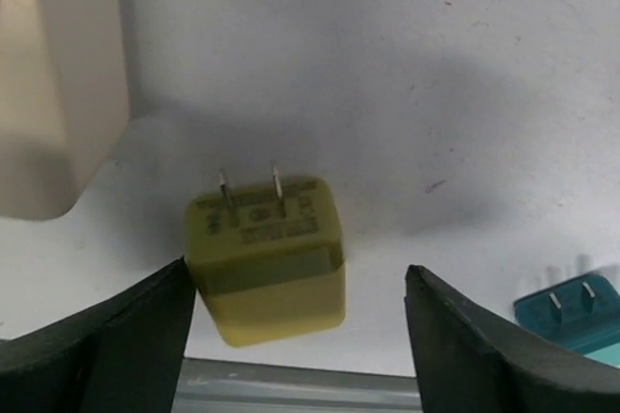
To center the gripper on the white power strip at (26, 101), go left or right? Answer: left
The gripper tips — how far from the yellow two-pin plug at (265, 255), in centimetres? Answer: 2.8
